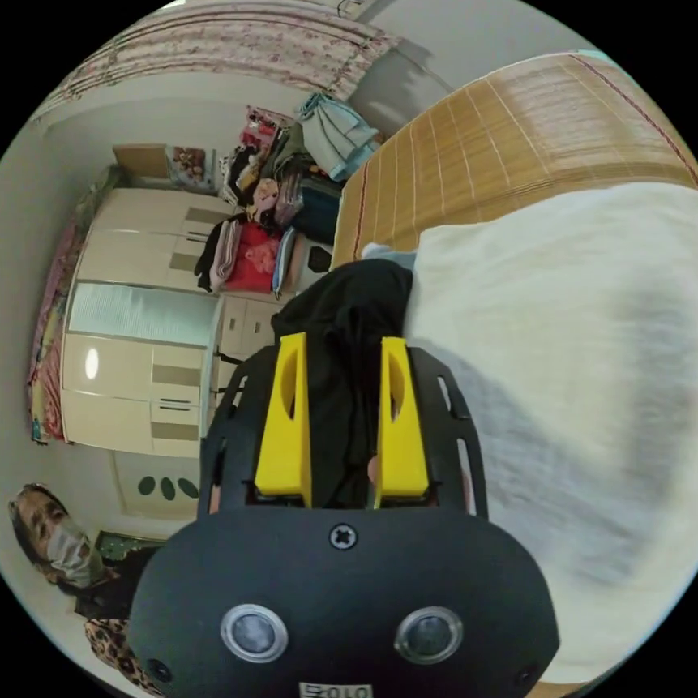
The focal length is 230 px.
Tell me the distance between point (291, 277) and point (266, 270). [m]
0.19
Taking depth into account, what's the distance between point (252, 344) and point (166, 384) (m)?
0.77
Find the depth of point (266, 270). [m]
1.37
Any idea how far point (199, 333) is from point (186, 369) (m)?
0.29
